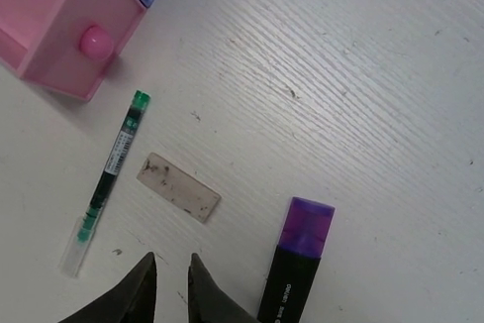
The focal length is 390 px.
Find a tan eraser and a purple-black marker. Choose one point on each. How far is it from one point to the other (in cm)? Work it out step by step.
Tan eraser: pixel (179, 187), depth ≈ 25.3 cm
Purple-black marker: pixel (297, 263), depth ≈ 23.6 cm
Difference in the image plane ≈ 8.6 cm
Depth difference = 25.3 − 23.6 = 1.7 cm
Straight-line distance = √(difference in the image plane² + depth difference²) = √(8.6² + 1.7²) = 8.8 cm
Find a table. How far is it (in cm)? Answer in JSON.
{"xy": [172, 263], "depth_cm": 27.1}
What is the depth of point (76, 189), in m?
0.28
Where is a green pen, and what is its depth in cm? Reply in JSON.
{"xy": [109, 180], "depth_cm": 26.8}
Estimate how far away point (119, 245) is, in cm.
27.9
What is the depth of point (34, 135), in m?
0.29
